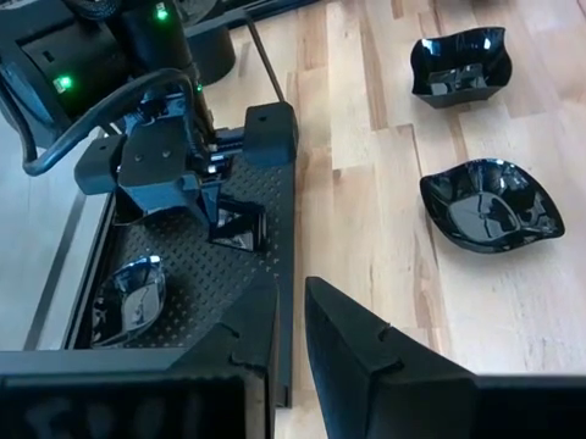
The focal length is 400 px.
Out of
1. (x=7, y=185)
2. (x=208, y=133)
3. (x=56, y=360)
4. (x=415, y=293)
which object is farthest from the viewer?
(x=7, y=185)

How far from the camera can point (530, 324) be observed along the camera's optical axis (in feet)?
1.005

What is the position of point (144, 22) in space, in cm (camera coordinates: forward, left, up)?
(24.1, 9.4, 12.4)

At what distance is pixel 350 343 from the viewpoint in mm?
70

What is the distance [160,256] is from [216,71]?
284 millimetres

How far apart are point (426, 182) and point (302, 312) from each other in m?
0.160

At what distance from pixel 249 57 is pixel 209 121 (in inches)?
12.12

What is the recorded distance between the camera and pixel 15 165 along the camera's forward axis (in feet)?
7.351

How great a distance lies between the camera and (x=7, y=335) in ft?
5.195

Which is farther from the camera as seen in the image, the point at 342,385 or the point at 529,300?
the point at 529,300

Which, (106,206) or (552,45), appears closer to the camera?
(552,45)

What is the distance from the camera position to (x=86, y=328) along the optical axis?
0.406 m

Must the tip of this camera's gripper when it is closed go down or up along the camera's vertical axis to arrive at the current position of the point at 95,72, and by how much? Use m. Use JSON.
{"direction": "up", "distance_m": 0.107}

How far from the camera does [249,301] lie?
0.285 ft

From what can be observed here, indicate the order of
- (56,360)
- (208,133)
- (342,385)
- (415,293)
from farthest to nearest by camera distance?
1. (415,293)
2. (208,133)
3. (56,360)
4. (342,385)

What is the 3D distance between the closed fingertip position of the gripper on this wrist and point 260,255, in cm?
29.4

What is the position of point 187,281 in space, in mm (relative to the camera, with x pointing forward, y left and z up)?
(411, 113, -65)

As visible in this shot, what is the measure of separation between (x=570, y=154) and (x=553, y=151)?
0.041 feet

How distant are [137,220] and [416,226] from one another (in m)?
0.316

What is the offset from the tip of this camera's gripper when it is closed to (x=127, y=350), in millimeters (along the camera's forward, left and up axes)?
(109, 96, -56)

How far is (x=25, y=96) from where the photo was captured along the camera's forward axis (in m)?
0.209

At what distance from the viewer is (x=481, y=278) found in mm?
333

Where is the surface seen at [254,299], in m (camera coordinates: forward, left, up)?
(0.089, 0.009, -0.018)

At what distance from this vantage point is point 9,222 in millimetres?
1983

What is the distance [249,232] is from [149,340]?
14.9 cm

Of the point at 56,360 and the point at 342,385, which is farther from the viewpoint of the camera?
the point at 56,360

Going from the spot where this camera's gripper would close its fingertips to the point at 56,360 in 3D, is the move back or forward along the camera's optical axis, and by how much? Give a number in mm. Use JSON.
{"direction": "forward", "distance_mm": 114}
